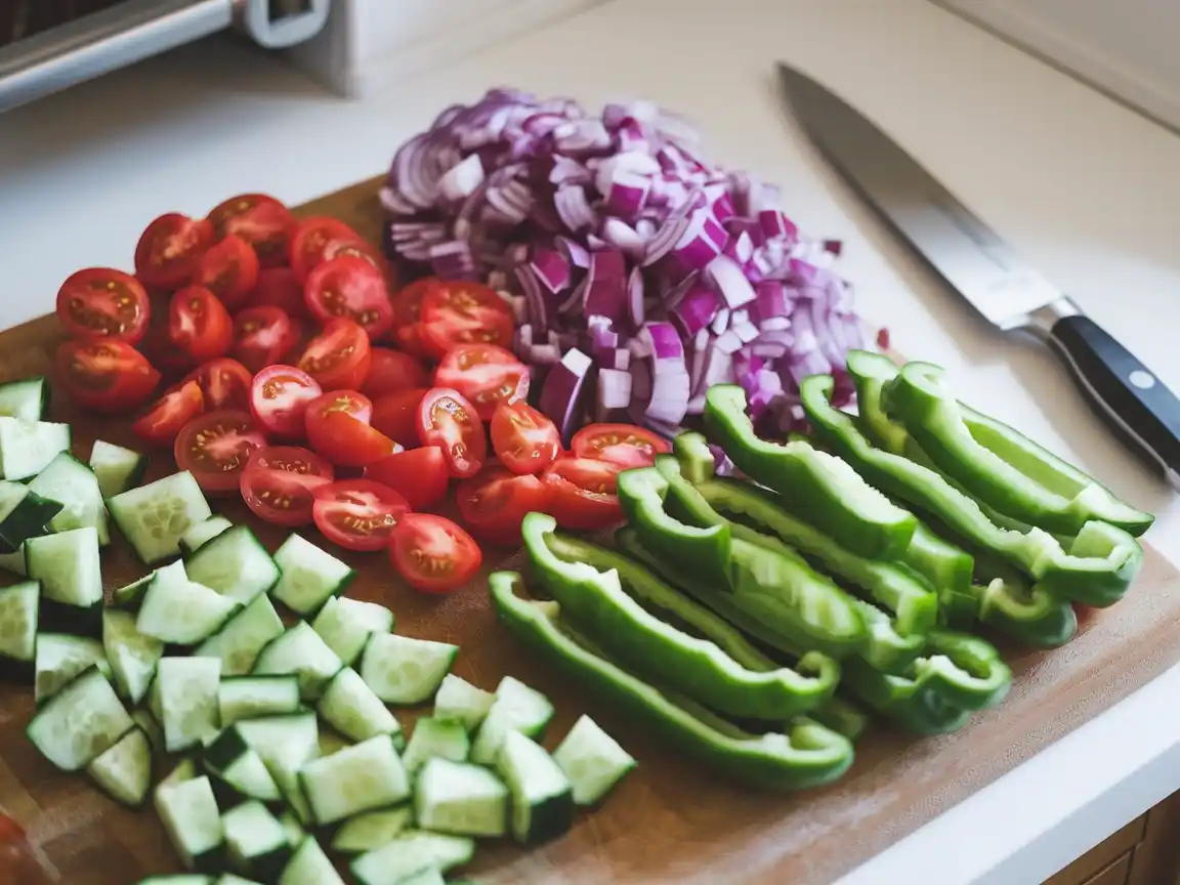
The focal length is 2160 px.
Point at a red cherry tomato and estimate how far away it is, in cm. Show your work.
Location: (106, 375)
Opposite edges: (54, 362), (155, 388)
Span in the image = √((155 − 54)² + (388 − 362)²) = 104 px
True span ≈ 3.0 cm
Distance from the camera = focal length × true span ÷ span in the image = 2160 × 3.0 ÷ 104 = 62.3 cm
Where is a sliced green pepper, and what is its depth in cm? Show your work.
Location: (669, 709)
Opposite edges: (492, 603), (832, 781)
Span in the image = √((832 − 492)² + (781 − 603)²) = 384 px
True span ≈ 9.8 cm
Distance from the camera = focal length × true span ÷ span in the image = 2160 × 9.8 ÷ 384 = 55.1 cm
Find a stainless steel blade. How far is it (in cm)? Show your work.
Location: (918, 208)
Opposite edges: (778, 71), (1031, 311)
Span in the image = √((1031 − 778)² + (311 − 71)²) = 349 px
True span ≈ 11.6 cm
Distance from the camera = focal length × true span ÷ span in the image = 2160 × 11.6 ÷ 349 = 71.8 cm
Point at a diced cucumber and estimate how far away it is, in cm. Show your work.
Location: (535, 790)
Opposite edges: (514, 731), (551, 838)
Span in the image = √((551 − 514)² + (838 − 731)²) = 113 px
True span ≈ 2.8 cm
Distance from the camera = focal length × true span ÷ span in the image = 2160 × 2.8 ÷ 113 = 53.5 cm
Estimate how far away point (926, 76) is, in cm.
81.9
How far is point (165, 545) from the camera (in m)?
0.597
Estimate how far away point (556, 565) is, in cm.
57.6
